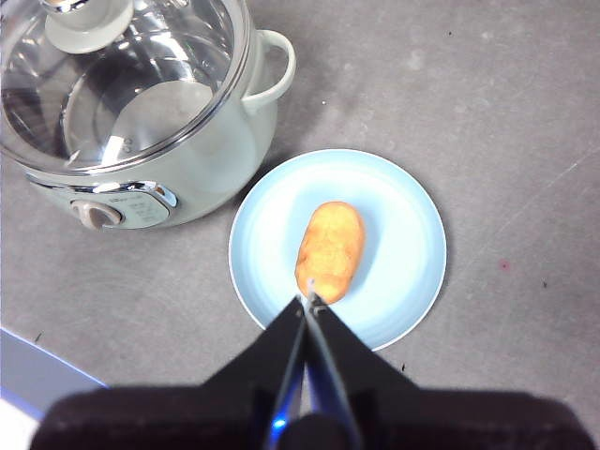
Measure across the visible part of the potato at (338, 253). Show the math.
Real size ≈ 5.3 cm
Opposite edges: (302, 241), (360, 260)
Size in the image = √((360 - 302)² + (260 - 241)²) = 61 px
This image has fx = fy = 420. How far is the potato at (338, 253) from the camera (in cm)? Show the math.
Distance from the camera = focal length × real size / size in the image = 420 × 5.3 / 61 = 36.5 cm
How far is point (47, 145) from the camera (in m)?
0.379
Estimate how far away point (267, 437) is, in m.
0.070
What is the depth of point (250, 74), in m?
0.343
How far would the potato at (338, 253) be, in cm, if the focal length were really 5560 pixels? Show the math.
Distance from the camera = focal length × real size / size in the image = 5560 × 5.3 / 61 = 483.1 cm
